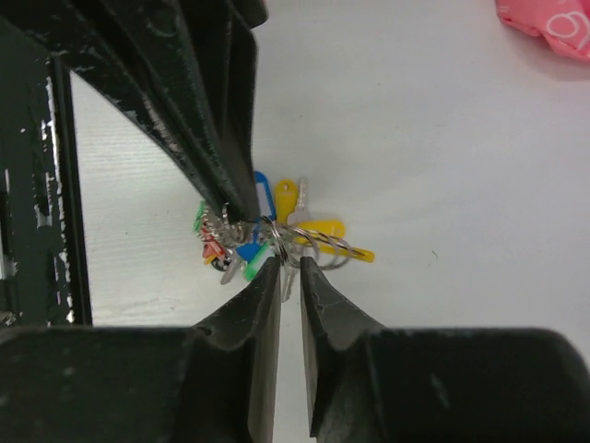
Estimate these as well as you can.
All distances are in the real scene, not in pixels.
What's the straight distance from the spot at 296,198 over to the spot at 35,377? 28.9 centimetres
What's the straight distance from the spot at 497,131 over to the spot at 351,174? 15.4 centimetres
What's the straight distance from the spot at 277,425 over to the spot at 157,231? 19.7 centimetres
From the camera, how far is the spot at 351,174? 32.7 centimetres
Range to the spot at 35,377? 3.1 centimetres
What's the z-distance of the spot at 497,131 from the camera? 34.8 centimetres
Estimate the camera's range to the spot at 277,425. 31.2 centimetres
